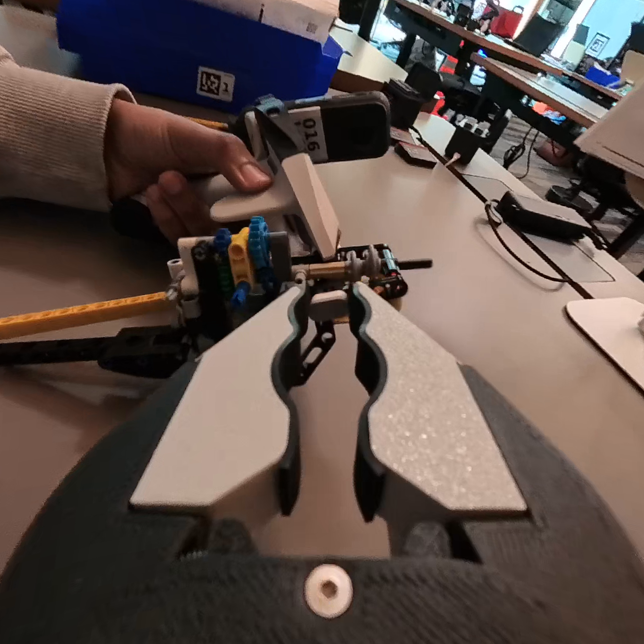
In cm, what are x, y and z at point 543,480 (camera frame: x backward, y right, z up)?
(-6.7, 3.8, -2.7)

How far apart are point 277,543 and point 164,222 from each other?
0.619ft

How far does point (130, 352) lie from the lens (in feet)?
0.585

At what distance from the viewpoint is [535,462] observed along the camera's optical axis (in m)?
0.070

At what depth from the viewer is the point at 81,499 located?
0.065 meters

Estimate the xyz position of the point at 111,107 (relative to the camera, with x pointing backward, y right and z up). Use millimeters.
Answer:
(-233, -124, 127)

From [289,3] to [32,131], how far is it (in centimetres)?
32.2

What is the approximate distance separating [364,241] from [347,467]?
0.231 m

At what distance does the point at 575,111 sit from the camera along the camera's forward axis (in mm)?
1606

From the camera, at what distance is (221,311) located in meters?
0.170

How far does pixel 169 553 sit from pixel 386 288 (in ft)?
0.414

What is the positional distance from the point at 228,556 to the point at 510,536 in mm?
42

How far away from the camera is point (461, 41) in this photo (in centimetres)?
216.9

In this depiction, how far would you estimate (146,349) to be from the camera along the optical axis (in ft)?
0.586

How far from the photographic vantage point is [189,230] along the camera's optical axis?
24.4cm

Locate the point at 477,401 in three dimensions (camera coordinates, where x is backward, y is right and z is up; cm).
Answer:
(-8.3, 3.3, -1.7)

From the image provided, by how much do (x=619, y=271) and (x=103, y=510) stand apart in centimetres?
66.4

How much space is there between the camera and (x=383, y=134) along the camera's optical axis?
28.8 centimetres
